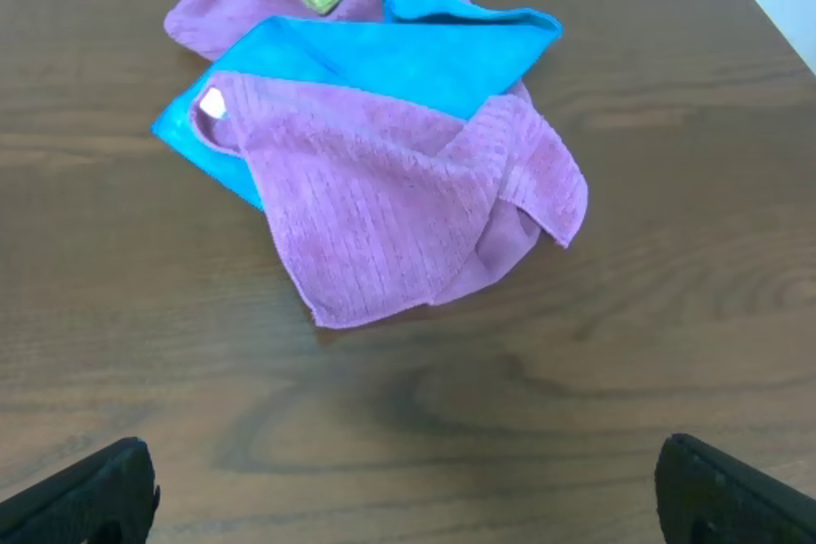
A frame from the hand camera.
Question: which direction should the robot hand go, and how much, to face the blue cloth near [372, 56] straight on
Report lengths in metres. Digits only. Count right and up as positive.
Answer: (-0.021, 0.066)

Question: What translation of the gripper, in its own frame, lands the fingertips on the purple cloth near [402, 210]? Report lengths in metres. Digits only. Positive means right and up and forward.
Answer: (0.002, -0.024, 0.253)

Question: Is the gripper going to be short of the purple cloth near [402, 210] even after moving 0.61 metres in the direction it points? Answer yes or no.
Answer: No.

